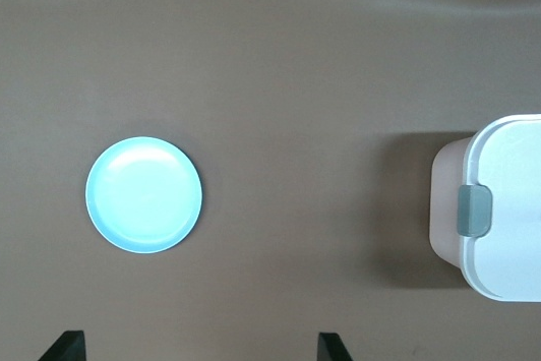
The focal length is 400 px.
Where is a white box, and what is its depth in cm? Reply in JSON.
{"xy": [506, 212], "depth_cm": 48.8}
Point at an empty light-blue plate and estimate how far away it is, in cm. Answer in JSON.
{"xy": [142, 194], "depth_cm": 63.7}
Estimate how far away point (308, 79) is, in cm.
62.3
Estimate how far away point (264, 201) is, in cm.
64.2
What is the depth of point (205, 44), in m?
0.618
